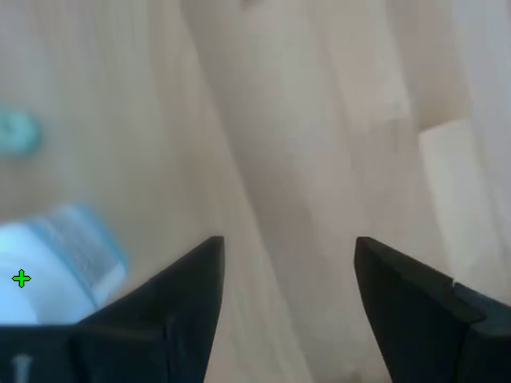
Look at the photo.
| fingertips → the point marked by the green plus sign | 84 mm |
